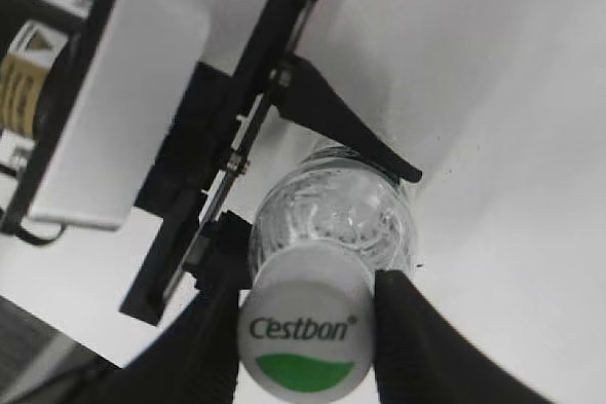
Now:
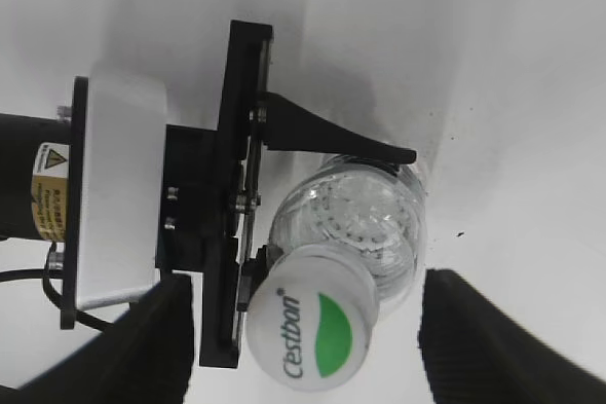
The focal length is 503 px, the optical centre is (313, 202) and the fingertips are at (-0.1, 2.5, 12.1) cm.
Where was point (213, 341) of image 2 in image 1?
[144, 291]
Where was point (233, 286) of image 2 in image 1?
[186, 241]
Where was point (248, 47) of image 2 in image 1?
[290, 2]
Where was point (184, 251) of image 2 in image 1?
[155, 190]
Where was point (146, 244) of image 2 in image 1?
[135, 176]
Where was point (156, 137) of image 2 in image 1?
[185, 64]
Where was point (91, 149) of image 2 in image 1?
[106, 52]
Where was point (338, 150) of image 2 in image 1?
[348, 143]
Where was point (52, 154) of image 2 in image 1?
[38, 38]
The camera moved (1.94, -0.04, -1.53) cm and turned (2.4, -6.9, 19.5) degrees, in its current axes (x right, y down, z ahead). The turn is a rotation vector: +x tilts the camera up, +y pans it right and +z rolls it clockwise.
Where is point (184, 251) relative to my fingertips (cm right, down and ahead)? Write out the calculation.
Match in image 1: (155, 190)
Lens distortion: small
Without the rotation = (155, 190) rotated by (-2.4, 6.9, -19.5) degrees = (226, 253)
Shift in x = 226 - 184 = 42 px
Pixels from centre = 226 - 313 = -87 px
Depth = (focal length * move right - pixels from centre * move ahead) / shift = (503 * 1.94 - (-87) * (-1.53)) / 42 = (975.82 - 133.11) / 42 = 842.71 / 42 = 20.1 cm
Right of the camera = (x - centre x) * depth / focal length = (184 - 313) * 20.1 / 503 = -5.2 cm
Down from the camera = (y - centre y) * depth / focal length = (251 - 202) * 20.1 / 503 = 2.0 cm
Offset = (right, down, depth) - fingertips = (-5.2, 2.0, 20.1) - (-0.1, 2.5, 12.1) = (-5.1, -0.5, 8.0) cm
Would closing now pinch that exact spot? no
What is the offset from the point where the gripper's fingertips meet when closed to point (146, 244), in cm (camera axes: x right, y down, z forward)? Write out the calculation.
Match in image 1: (135, 176)
Lens distortion: small
Without the rotation = (135, 176) rotated by (-2.4, 6.9, -19.5) degrees = (204, 246)
Shift in x = 204 - 146 = 58 px
Pixels from centre = 204 - 313 = -109 px
Depth = (focal length * move right - pixels from centre * move ahead) / shift = (503 * 1.94 - (-109) * (-1.53)) / 58 = (975.82 - 166.77) / 58 = 809.05 / 58 = 13.9 cm
Right of the camera = (x - centre x) * depth / focal length = (146 - 313) * 13.9 / 503 = -4.6 cm
Down from the camera = (y - centre y) * depth / focal length = (244 - 202) * 13.9 / 503 = 1.2 cm
Offset = (right, down, depth) - fingertips = (-4.6, 1.2, 13.9) - (-0.1, 2.5, 12.1) = (-4.5, -1.3, 1.8) cm
Would closing now pinch that exact spot? no
